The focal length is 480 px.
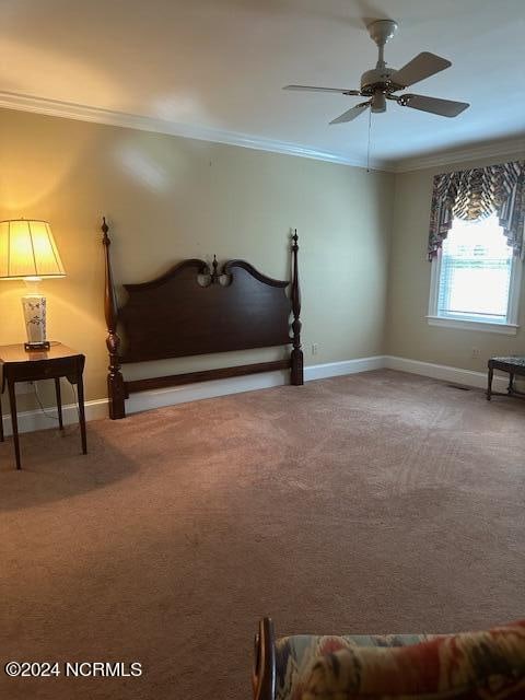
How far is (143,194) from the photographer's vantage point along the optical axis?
4.11m

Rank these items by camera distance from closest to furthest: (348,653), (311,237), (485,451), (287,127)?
(348,653)
(485,451)
(287,127)
(311,237)

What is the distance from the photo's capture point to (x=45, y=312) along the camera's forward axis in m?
3.44

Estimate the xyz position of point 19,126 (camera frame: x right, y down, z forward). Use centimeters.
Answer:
(-177, -162, 349)

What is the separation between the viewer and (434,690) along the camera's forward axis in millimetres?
574

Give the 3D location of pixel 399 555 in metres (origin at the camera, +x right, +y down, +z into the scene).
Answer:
(0.64, 0.96, 2.25)

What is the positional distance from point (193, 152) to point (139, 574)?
3.54 metres

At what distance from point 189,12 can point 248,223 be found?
2.53m

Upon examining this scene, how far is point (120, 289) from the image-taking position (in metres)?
4.09

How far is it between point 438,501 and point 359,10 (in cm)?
256

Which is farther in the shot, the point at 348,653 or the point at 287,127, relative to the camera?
the point at 287,127

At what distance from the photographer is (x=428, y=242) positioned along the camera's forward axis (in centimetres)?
556

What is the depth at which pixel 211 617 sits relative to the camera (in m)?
1.85

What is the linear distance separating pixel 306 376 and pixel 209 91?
3.11 meters

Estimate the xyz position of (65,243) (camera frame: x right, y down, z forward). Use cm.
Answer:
(-156, -84, 379)

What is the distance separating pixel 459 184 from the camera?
5.11m

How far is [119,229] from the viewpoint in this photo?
13.2 ft

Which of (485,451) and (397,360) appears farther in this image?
(397,360)

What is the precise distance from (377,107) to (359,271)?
10.6 feet

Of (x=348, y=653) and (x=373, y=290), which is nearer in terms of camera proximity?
(x=348, y=653)

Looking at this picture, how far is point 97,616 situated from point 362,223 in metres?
4.90

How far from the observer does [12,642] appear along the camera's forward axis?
171 cm

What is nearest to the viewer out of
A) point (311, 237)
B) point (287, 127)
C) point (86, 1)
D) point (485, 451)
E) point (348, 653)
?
point (348, 653)
